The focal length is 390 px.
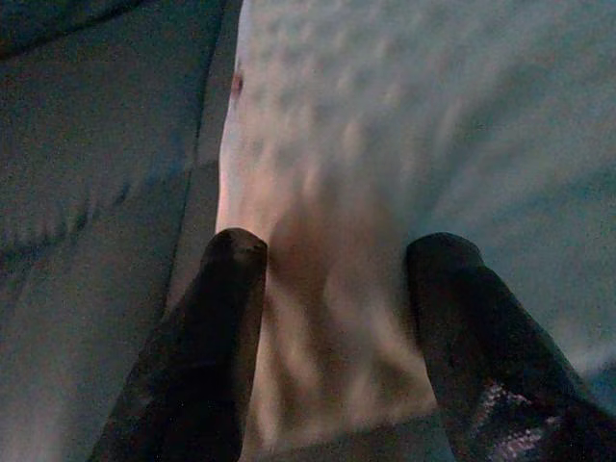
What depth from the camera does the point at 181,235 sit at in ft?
0.63

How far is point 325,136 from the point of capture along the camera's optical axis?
11.7 cm

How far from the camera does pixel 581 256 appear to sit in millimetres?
89

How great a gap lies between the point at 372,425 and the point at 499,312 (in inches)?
1.67

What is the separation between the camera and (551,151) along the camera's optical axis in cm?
10.0

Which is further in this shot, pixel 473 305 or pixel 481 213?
pixel 481 213

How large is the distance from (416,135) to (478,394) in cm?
7.2

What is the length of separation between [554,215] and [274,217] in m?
0.07

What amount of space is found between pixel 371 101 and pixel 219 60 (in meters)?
0.20

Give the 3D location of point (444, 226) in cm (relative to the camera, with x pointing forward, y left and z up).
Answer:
(10.0, -3.4, 0.1)

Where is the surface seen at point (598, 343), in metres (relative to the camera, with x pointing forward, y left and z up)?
(0.081, -0.060, -0.023)

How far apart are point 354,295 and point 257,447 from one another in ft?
0.14

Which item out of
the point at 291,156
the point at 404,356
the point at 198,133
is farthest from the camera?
the point at 198,133

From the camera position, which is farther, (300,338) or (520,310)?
(300,338)

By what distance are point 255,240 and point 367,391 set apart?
43mm

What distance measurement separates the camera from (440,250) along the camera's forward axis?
0.09m

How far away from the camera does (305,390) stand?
92 mm

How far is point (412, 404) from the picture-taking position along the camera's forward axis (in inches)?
3.43

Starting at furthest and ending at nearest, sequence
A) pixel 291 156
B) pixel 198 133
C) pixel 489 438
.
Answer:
pixel 198 133 → pixel 291 156 → pixel 489 438

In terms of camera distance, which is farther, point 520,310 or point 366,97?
point 366,97

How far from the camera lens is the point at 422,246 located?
0.291 feet

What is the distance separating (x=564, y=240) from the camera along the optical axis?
9.2 centimetres

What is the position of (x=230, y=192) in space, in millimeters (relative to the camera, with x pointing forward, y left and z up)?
(130, 27, 13)
